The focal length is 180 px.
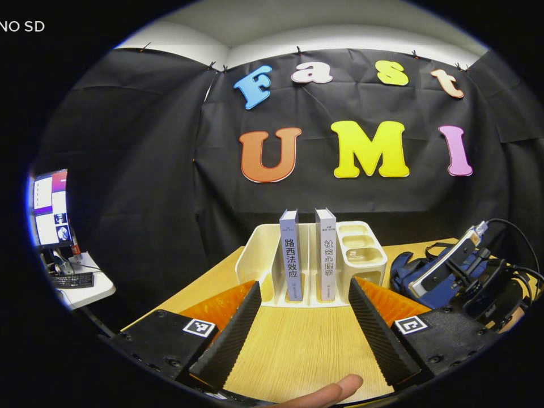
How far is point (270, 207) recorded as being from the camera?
0.816 metres

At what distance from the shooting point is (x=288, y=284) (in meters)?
0.379

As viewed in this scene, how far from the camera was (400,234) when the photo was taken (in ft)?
2.069

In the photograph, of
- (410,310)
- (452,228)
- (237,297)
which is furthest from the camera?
(452,228)

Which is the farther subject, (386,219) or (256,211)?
(256,211)

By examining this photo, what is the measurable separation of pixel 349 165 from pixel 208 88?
102.6 cm

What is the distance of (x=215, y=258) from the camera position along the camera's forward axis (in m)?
0.954

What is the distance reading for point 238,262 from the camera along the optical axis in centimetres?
39.3

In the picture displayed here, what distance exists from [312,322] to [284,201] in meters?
0.580

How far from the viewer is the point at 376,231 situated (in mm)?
669

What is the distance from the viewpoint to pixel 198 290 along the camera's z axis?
0.455 m

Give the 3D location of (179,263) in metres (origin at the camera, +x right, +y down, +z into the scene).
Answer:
(-0.494, 0.334, 0.793)

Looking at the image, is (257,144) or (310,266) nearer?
(310,266)

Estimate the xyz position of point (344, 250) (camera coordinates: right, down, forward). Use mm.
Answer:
(164, 123, 377)

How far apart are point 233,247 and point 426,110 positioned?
4.133ft

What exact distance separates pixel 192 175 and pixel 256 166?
359 mm

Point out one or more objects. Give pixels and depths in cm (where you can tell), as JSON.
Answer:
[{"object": "lit monitor", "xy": [51, 207]}, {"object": "small white desk", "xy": [100, 289]}, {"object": "white bookshelf", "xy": [362, 252], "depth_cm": 37.3}, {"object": "table", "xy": [297, 345]}]

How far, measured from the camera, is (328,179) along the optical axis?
2.400ft
